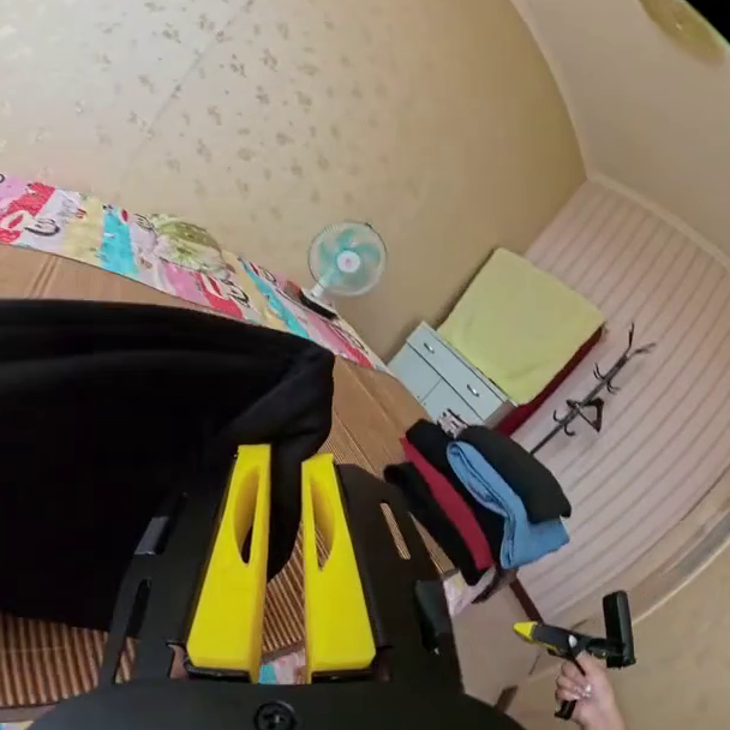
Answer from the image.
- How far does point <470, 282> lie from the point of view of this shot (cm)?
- 302.2 cm.
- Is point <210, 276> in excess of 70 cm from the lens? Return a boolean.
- True
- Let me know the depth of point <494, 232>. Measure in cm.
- 282.7 cm.
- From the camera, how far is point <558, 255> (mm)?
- 2960 mm.
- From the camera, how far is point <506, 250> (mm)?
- 2896 mm.
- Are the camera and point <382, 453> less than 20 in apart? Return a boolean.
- False
